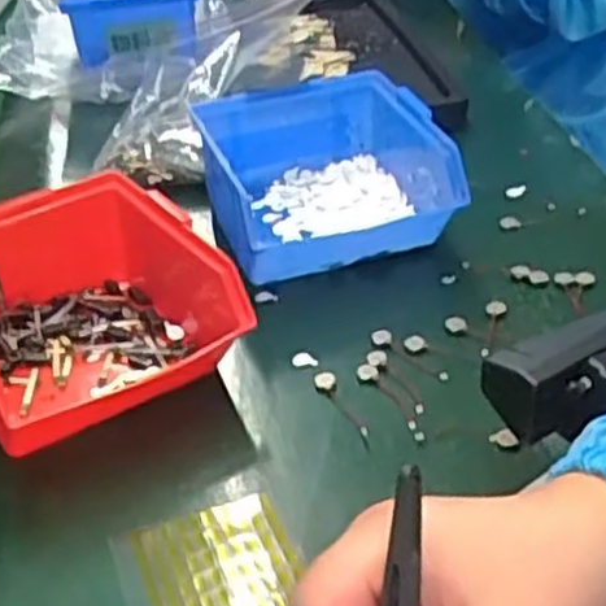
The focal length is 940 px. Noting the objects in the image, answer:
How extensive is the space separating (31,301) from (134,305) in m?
0.053

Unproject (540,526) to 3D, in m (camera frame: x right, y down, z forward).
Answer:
(0.072, 0.068, 0.286)

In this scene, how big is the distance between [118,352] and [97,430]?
45mm

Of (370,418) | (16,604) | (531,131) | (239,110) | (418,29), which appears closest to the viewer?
(16,604)

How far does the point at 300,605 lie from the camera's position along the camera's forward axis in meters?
0.275

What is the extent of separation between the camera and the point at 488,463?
15.83 inches

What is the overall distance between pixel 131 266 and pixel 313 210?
0.397 ft

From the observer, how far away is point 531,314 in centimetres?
48.0

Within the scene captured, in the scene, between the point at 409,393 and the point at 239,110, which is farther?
the point at 239,110

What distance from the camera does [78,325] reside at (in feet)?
1.552

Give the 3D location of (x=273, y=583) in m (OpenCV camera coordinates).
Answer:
(-0.011, 0.106, 0.351)

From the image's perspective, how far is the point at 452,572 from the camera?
0.271 meters

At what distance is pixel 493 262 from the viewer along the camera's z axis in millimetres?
518

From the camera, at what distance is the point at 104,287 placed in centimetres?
50.7

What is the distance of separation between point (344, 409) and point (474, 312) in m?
0.096

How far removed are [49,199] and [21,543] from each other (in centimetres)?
18.2

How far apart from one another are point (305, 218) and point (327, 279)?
0.183ft

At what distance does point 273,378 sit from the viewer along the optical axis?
1.463ft

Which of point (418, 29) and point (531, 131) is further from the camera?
point (418, 29)

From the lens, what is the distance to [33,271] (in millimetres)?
480

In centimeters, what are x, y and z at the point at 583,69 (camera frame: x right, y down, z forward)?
(26.3, -21.9, 90.8)

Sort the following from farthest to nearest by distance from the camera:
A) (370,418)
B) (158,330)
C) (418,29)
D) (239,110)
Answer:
(418,29) > (239,110) > (158,330) > (370,418)

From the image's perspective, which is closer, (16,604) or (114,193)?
(16,604)
